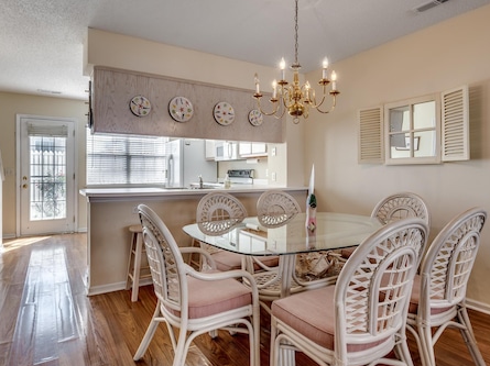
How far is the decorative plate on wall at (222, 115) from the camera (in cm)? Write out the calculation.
Endpoints: (224, 101), (224, 126)
Physical size ~ 31.1 cm
Apparent size = 126 - 101 = 25 px
Focal length ~ 320 px
Distance = focal length * physical size / apparent size = 320 * 31.1 / 25 = 398.1 cm
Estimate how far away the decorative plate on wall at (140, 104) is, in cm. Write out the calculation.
Endpoints: (128, 106), (151, 106)
Physical size ~ 24.7 cm
Apparent size = 151 - 128 = 23 px
Distance = focal length * physical size / apparent size = 320 * 24.7 / 23 = 343.7 cm
